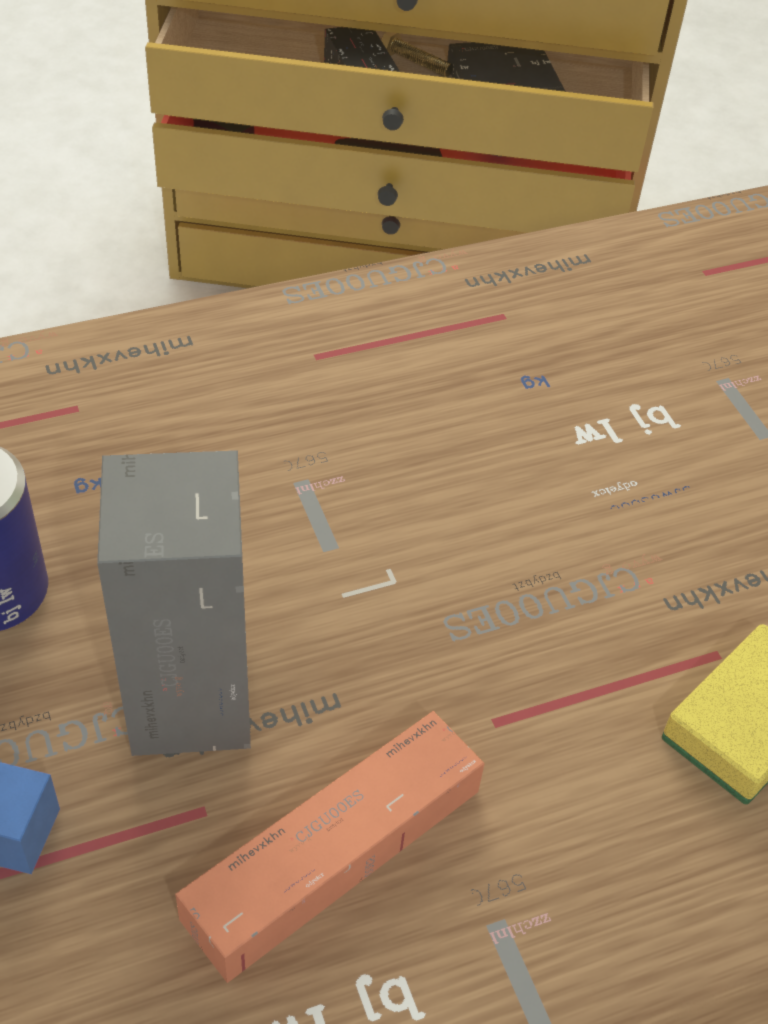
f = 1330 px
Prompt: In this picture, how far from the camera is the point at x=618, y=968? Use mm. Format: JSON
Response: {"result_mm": 739}

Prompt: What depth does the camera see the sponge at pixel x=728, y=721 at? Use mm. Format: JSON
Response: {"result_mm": 812}

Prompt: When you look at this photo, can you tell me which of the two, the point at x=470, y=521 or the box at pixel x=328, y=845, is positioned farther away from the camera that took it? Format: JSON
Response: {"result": "point at x=470, y=521"}

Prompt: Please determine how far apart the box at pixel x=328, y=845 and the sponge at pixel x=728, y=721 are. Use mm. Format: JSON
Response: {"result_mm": 258}

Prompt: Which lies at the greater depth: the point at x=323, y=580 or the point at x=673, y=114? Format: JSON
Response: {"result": "point at x=673, y=114"}

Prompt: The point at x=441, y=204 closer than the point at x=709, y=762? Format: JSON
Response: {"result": false}

